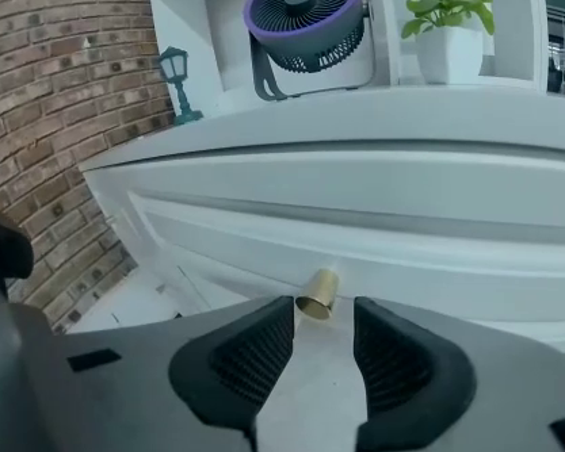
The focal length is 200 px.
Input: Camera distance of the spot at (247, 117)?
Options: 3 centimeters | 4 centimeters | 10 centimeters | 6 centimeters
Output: 10 centimeters
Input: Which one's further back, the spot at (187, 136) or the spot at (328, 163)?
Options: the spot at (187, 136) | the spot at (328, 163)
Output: the spot at (187, 136)
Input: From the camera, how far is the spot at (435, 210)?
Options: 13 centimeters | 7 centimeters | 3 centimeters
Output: 7 centimeters
